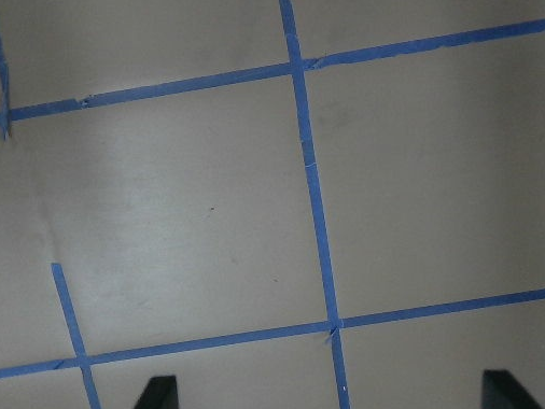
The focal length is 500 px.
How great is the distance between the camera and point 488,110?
42.5 centimetres

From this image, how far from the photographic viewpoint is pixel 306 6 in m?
0.411

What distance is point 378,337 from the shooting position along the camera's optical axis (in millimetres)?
476

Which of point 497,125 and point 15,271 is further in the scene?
point 15,271

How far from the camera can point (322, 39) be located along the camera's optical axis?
16.38 inches

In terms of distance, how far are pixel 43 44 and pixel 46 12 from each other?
26 mm

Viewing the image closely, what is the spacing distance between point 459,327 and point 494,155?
166 mm

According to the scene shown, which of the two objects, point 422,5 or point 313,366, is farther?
point 313,366

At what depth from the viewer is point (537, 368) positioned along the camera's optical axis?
478 mm

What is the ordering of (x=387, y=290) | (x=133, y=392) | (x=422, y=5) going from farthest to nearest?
(x=133, y=392) > (x=387, y=290) > (x=422, y=5)

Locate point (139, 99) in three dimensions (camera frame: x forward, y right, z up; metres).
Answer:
(0.432, -0.113, 0.090)

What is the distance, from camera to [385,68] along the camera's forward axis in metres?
0.420

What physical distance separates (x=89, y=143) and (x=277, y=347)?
0.254 metres

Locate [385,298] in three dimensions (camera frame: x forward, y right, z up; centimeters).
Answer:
(46.7, 10.6, -8.9)

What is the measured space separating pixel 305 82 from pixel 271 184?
9.3 cm

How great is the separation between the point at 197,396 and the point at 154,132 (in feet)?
0.854

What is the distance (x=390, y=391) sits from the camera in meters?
0.489

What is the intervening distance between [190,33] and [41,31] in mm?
123

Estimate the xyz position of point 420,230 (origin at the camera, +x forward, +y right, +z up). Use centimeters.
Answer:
(45.1, 13.5, -2.4)

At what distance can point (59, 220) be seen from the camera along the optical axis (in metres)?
0.459

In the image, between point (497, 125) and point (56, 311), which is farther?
point (56, 311)

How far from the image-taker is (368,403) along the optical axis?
1.617 feet

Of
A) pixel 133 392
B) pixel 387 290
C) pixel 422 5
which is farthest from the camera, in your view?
pixel 133 392
